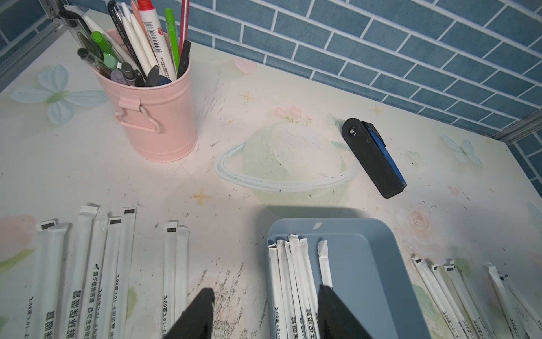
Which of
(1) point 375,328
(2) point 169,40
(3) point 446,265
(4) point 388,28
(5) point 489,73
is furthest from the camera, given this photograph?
(5) point 489,73

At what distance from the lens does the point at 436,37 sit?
0.41 meters

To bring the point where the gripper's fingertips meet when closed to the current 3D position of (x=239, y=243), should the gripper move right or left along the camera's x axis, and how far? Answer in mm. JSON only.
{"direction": "left", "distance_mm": 34}

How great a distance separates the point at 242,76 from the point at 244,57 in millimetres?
95

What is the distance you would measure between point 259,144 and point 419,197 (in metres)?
0.34

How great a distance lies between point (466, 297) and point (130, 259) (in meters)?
0.49

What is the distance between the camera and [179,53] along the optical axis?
21.1 centimetres

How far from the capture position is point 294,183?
1.035 feet

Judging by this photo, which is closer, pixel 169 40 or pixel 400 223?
pixel 169 40

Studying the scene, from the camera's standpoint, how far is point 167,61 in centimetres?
22.0

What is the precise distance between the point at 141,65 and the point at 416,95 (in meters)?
0.64

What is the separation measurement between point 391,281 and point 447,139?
1.521 ft

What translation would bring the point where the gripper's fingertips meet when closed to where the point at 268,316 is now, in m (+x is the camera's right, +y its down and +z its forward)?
(0.004, 0.098, 0.128)

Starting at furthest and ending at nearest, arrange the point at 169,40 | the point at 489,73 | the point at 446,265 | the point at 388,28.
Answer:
1. the point at 489,73
2. the point at 388,28
3. the point at 446,265
4. the point at 169,40

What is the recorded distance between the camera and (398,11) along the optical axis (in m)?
0.38

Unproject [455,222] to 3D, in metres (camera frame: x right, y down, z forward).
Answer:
(0.376, 0.075, 0.375)

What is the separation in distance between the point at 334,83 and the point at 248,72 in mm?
241

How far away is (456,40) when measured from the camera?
0.41 meters

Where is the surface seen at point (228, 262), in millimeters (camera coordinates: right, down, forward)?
(-45, 95, 238)

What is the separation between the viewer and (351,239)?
294 millimetres

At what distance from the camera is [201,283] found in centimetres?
22.1

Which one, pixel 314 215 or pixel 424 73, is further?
pixel 424 73

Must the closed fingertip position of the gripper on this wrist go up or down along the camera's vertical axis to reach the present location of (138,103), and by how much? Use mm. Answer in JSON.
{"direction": "up", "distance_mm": 121}

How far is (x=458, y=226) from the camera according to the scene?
1.216 ft

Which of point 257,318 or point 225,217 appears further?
point 225,217

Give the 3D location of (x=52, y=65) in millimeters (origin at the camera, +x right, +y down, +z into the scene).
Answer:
(-335, -173, 300)

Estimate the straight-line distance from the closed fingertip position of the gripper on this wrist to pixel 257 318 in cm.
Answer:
15.8
